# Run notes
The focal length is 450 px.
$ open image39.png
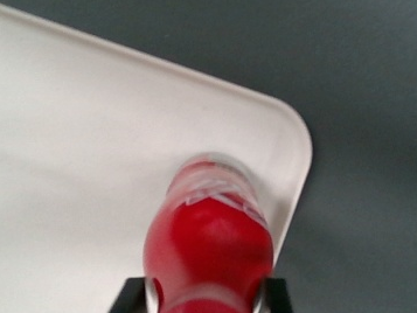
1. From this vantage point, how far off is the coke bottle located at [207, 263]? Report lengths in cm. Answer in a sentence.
It's about 14.5 centimetres away.
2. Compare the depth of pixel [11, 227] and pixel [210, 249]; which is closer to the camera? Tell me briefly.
Should be pixel [210, 249].
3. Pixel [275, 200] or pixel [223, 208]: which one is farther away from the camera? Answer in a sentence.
That would be pixel [275, 200].
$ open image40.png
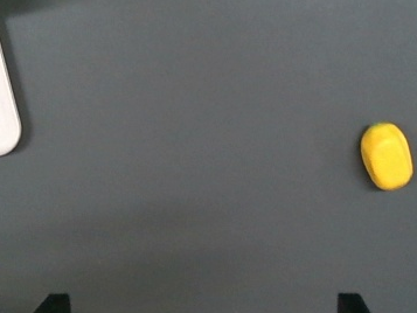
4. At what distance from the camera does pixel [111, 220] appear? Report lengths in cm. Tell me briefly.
58.6 centimetres, roughly.
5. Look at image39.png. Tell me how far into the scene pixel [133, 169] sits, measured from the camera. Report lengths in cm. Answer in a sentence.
It's about 29.0 centimetres away.
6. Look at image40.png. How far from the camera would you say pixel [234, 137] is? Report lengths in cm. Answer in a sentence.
That's 55.3 centimetres.
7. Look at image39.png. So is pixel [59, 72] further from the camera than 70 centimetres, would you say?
no
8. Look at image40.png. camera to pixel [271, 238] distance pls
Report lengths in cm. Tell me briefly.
About 57.8 centimetres.
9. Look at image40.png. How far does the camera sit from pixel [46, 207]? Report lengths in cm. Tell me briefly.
Roughly 58.7 centimetres from the viewpoint.
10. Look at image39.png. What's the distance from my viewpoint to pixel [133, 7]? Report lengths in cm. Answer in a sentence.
It's 28.4 centimetres away.
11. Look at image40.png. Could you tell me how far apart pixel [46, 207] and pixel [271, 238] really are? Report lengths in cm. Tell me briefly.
Best guess: 29.2 centimetres.
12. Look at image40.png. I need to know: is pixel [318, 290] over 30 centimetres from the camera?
yes
